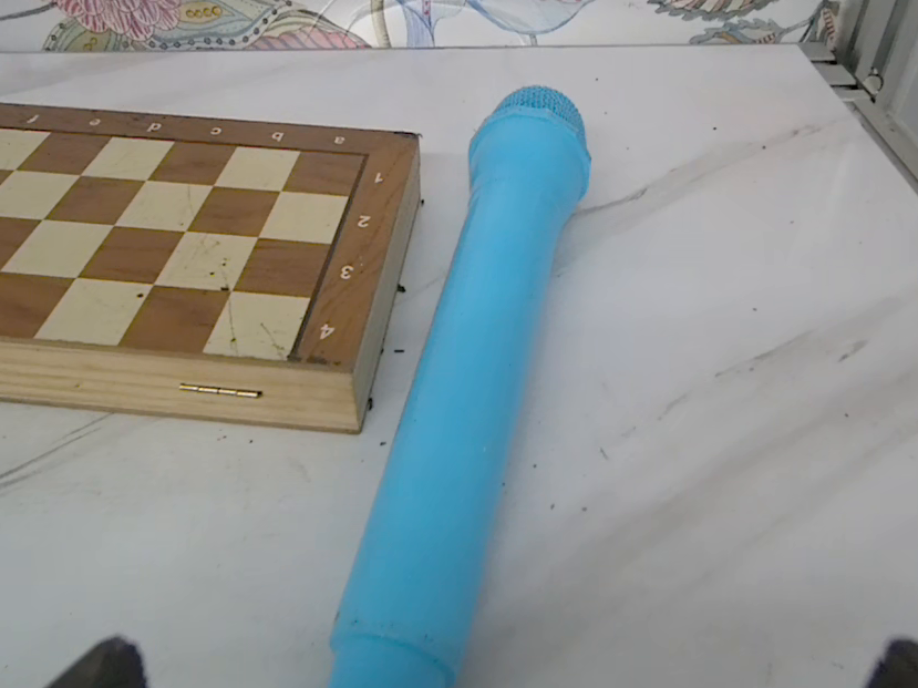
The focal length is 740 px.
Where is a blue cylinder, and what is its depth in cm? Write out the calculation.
Location: (464, 410)
Edge pixels: (401, 419), (510, 449)
Size in pixels = sqrt((510 - 401)^2 + (449 - 419)^2) = 113 px
Real size ≈ 3.0 cm
Depth = focal length * real size / size in pixels = 740 * 3.0 / 113 = 19.6 cm
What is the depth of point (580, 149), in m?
0.284
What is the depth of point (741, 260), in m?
0.300
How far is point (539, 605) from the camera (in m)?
0.196
